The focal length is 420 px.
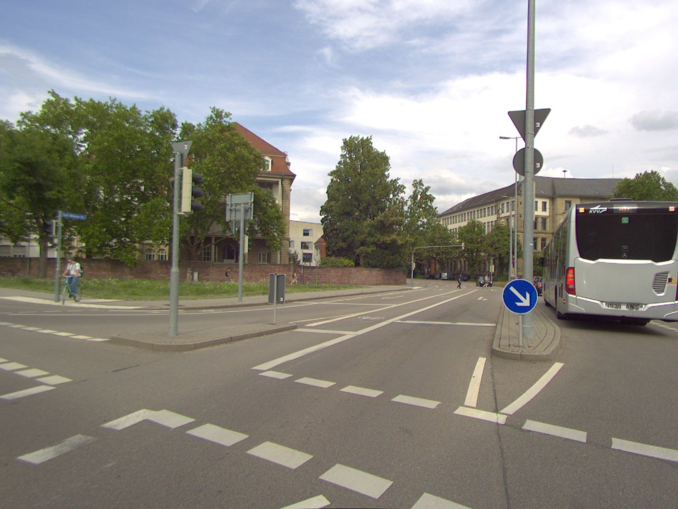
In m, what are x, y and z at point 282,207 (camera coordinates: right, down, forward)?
(-8.44, -6.80, 62.74)

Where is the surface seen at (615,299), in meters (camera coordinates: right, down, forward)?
(6.81, 1.06, 10.05)

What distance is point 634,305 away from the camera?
9761mm

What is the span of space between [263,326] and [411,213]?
184ft

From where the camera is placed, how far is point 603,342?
809 cm

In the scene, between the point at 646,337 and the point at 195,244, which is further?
the point at 195,244

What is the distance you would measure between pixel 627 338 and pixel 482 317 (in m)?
4.18

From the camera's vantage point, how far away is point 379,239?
58.6 metres

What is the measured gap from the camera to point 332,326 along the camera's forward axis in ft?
33.6

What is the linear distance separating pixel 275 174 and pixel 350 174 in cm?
1130

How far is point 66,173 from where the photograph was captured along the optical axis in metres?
28.9

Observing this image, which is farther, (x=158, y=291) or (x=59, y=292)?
(x=158, y=291)

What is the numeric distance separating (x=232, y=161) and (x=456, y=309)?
35724 mm

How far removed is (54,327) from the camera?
9174 millimetres

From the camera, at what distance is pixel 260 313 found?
13.4 metres

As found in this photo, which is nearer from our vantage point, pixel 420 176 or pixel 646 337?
pixel 646 337

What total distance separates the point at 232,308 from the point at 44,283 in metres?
12.2

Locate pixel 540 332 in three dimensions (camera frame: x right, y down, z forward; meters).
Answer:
(4.20, 1.55, 8.54)

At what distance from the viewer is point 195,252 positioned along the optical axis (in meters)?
49.4

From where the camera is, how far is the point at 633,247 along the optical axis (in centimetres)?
984

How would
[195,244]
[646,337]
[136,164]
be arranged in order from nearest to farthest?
[646,337], [136,164], [195,244]

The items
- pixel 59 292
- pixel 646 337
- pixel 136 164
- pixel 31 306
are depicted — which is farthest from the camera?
pixel 136 164

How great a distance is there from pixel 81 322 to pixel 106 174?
1695 inches
